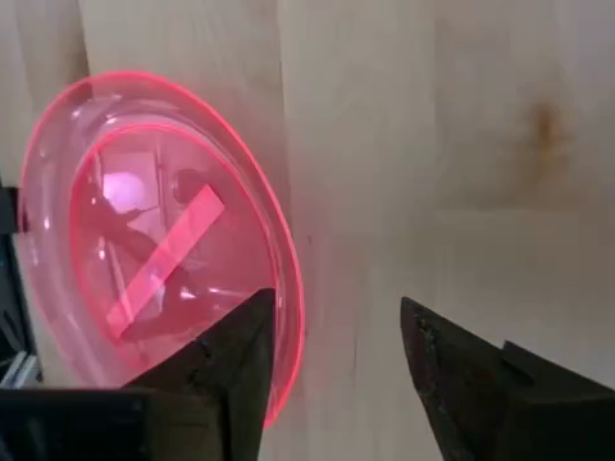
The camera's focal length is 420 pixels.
Query: How far from the spot at column 142, row 136 is the spot at column 292, row 127 in centimetres? Just the number.
Result: 8.0
Query: hey which is further back, the spot at column 180, row 190 or the spot at column 559, row 197
Result: spot at column 180, row 190
Query: In this image, which is closer: the spot at column 142, row 136 or the spot at column 292, row 127?
Result: spot at column 292, row 127
Query: Let me know the depth of the spot at column 529, row 255. Measure in centimetres. Just the number.
Result: 12.1
Query: So how far away from us is the spot at column 305, row 40 in this picture in centimetres? Just the number.
Result: 13.9
Query: How far away from the viewer does the spot at column 482, row 430 sit in centimetres? Just the number.
Result: 6.8
Query: The spot at column 305, row 40 is how far from the spot at column 482, row 430 in centimetres? Just the number.
Result: 12.3
